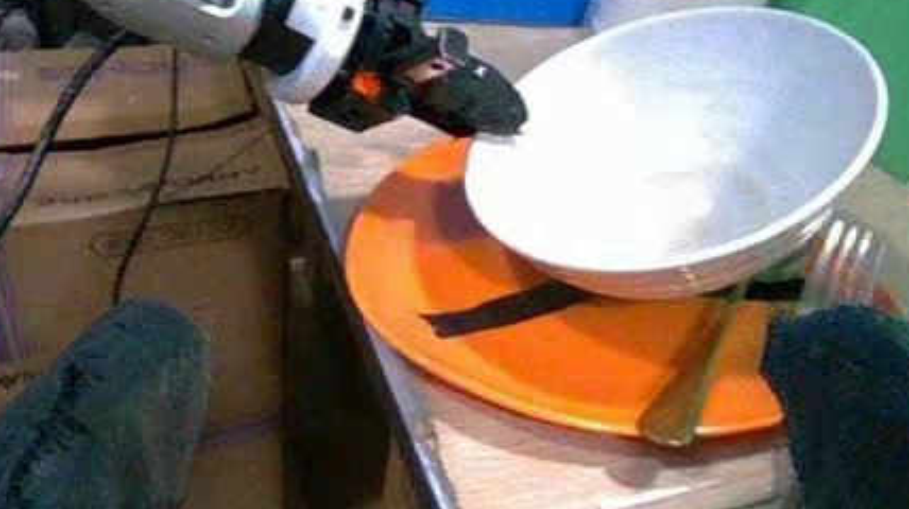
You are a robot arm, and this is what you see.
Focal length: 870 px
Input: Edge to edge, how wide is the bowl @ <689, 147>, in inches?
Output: About 6.0in.
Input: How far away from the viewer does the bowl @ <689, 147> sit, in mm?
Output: About 392mm.
